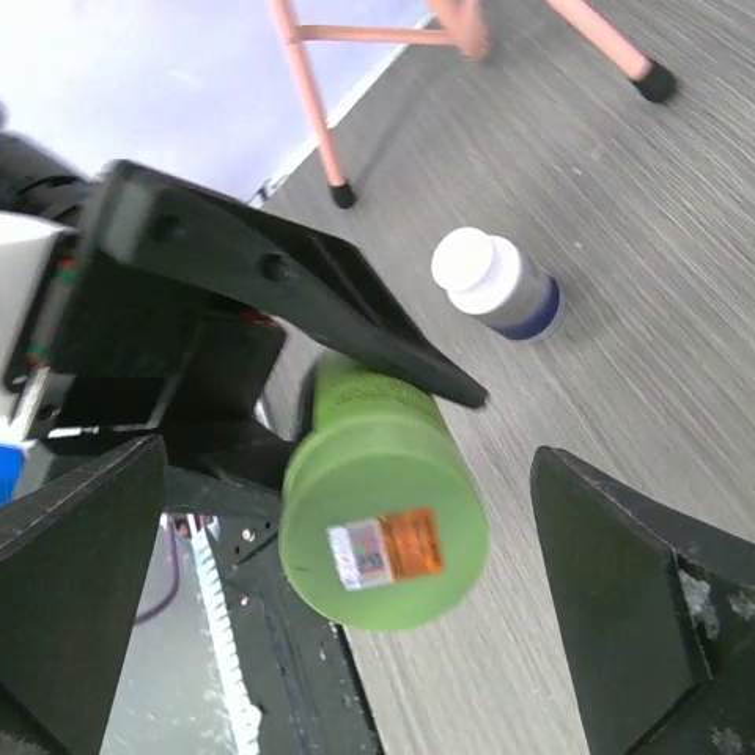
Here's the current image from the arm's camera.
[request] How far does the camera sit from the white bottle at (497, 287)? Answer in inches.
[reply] approx. 15.7 inches
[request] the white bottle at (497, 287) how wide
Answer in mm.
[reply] approx. 46 millimeters
